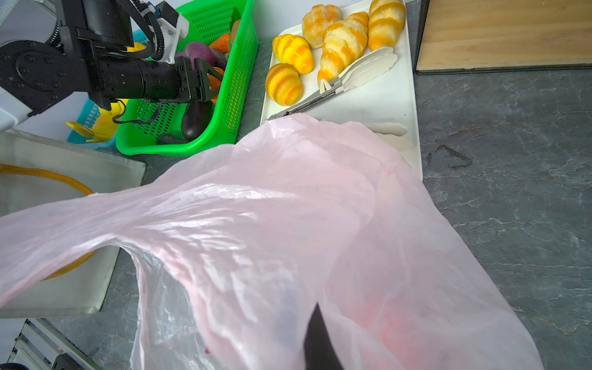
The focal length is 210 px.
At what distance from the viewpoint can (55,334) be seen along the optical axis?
0.482 metres

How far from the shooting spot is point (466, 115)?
283mm

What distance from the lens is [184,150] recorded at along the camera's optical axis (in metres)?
0.345

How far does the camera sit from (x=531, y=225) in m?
0.224

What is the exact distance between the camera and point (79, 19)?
0.247 metres

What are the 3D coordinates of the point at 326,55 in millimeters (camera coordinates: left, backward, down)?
(-48, -362, -199)

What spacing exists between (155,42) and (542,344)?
0.588 m

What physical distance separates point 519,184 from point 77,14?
548 millimetres

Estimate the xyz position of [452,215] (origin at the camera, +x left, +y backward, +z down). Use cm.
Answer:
(-18.7, -25.3, 4.3)

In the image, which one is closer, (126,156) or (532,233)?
(532,233)

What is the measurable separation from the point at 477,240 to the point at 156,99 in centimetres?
49.1

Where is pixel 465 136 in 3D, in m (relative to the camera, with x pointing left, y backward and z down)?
(-0.220, -0.275, -0.052)

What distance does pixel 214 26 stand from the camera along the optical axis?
0.517 meters

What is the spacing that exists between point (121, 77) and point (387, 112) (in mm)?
388

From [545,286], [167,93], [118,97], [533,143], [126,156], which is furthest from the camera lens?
[126,156]

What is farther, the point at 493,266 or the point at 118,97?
the point at 118,97

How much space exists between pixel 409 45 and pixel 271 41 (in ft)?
1.046

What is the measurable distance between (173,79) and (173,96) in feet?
0.085

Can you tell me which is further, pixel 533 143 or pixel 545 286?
pixel 533 143

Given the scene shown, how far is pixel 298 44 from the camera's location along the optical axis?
40.4 centimetres

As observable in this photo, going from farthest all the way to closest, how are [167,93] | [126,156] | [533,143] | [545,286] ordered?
1. [126,156]
2. [167,93]
3. [533,143]
4. [545,286]

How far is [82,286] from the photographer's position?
0.428 meters

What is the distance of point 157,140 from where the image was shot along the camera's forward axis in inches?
18.80
